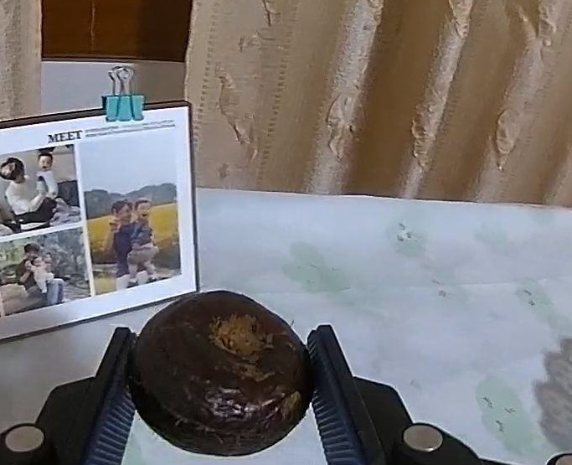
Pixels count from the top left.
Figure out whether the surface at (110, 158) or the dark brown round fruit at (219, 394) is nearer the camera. dark brown round fruit at (219, 394)
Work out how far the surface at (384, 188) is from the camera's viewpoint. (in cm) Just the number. 77.4
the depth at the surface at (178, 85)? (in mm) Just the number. 695
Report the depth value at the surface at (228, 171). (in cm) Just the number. 74.3
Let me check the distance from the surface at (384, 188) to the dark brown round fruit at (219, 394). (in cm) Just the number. 70.0
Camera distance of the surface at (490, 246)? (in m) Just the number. 0.531
